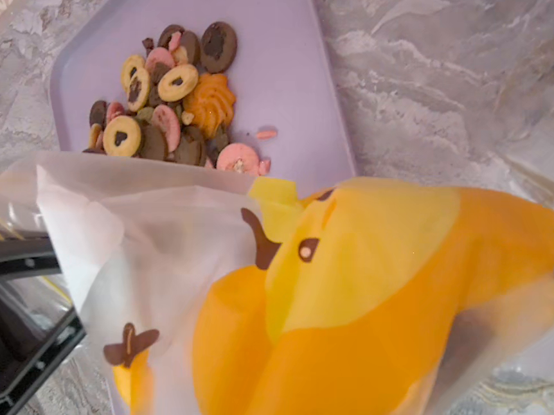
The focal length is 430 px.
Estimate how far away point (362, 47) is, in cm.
24.2
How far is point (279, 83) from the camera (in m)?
0.27
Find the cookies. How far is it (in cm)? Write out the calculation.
Position in the image: (169, 91)
Edge pixels: (159, 97), (196, 68)
Size in pixels = √((196 - 159)² + (97 - 68)²) = 47 px
True size ≈ 3.1 cm
Depth = focal length · true size / size in pixels = 430 · 3.1 / 47 = 28.4 cm
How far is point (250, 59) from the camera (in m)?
0.28
